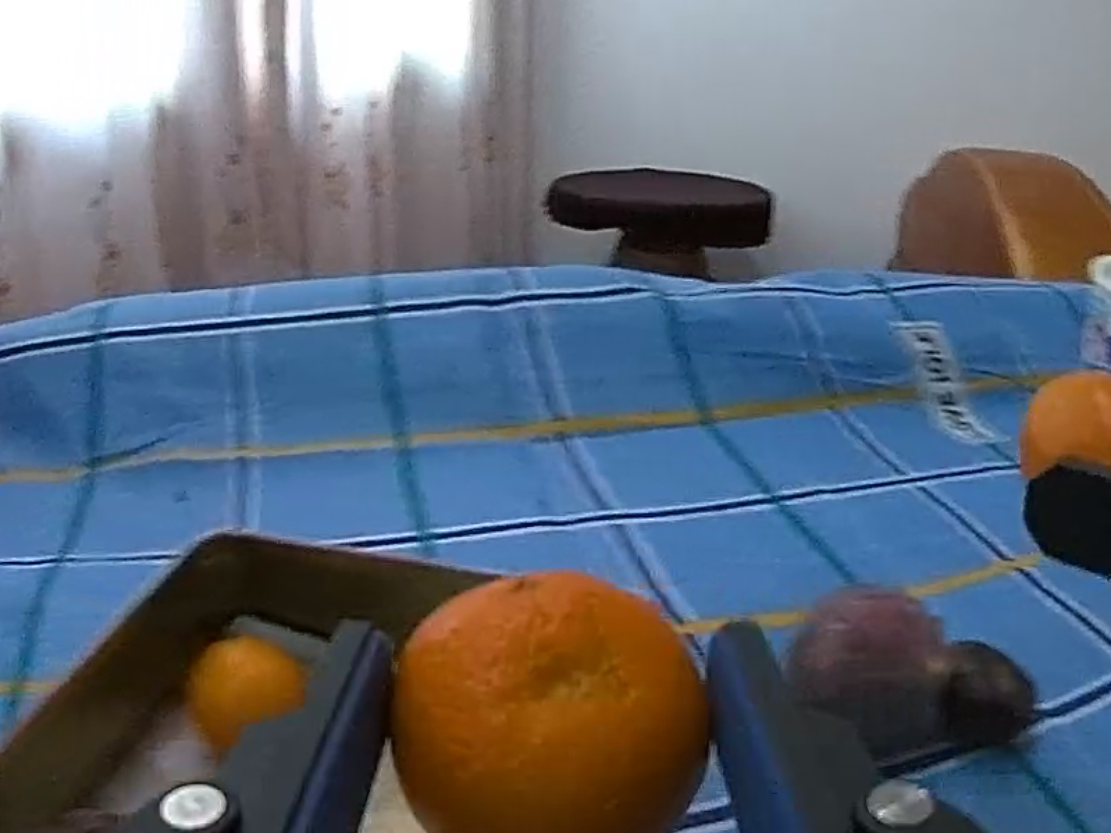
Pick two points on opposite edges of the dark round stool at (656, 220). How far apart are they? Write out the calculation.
Actual span ≈ 58.8 cm
Endpoints: (542, 206), (771, 236)
Apparent span = sqrt((771 - 542)^2 + (236 - 206)^2) = 231 px
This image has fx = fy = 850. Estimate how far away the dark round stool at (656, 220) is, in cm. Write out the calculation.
Distance from the camera = focal length * actual span / apparent span = 850 * 58.8 / 231 = 216.4 cm
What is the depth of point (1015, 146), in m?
2.16
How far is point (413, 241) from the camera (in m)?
2.11
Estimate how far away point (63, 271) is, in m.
1.08
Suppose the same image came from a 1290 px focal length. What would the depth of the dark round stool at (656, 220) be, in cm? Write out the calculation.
Distance from the camera = focal length * actual span / apparent span = 1290 * 58.8 / 231 = 328.4 cm
